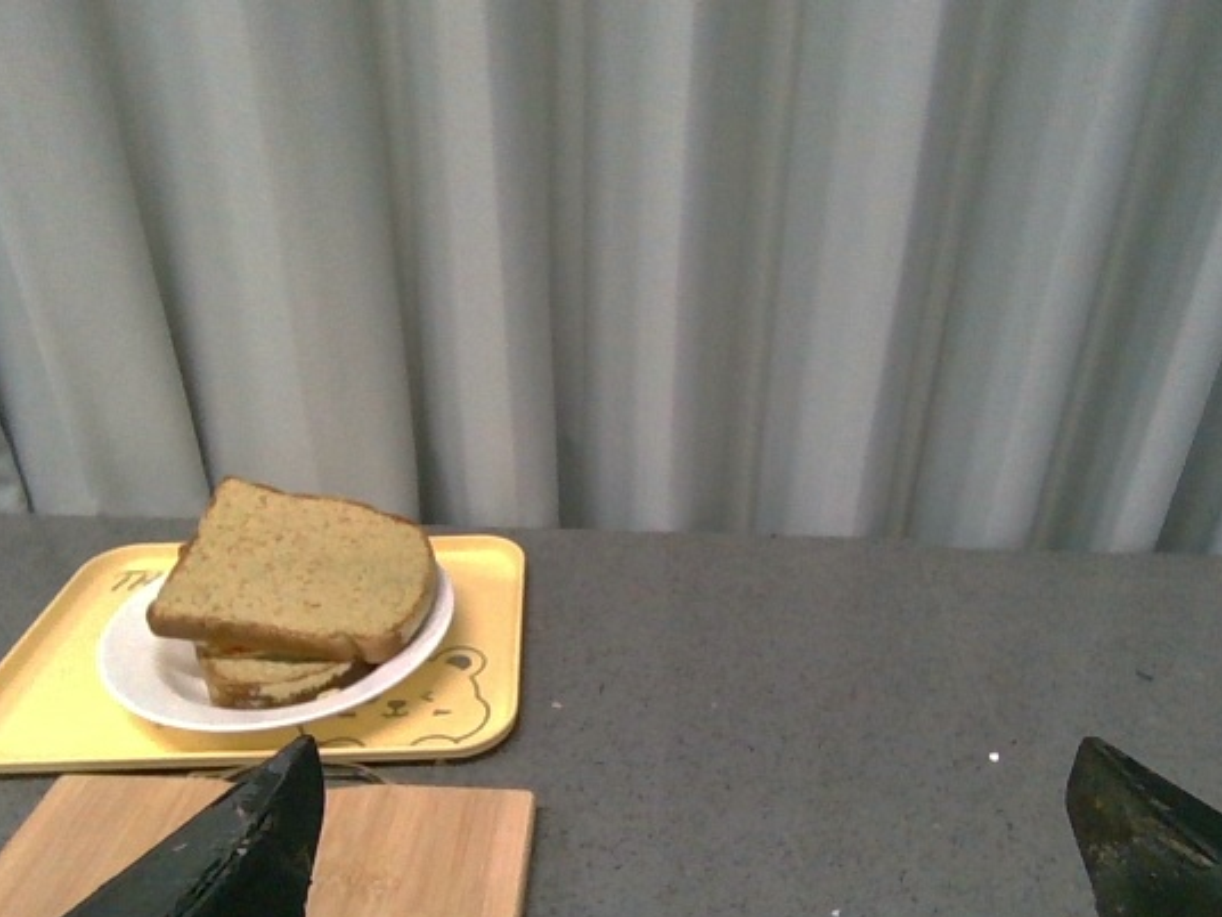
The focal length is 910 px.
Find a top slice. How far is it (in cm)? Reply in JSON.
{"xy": [299, 575], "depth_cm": 50.9}
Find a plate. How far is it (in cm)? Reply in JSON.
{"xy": [149, 671], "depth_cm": 51.1}
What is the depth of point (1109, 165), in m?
0.565
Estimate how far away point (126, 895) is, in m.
0.073
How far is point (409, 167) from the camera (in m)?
0.606
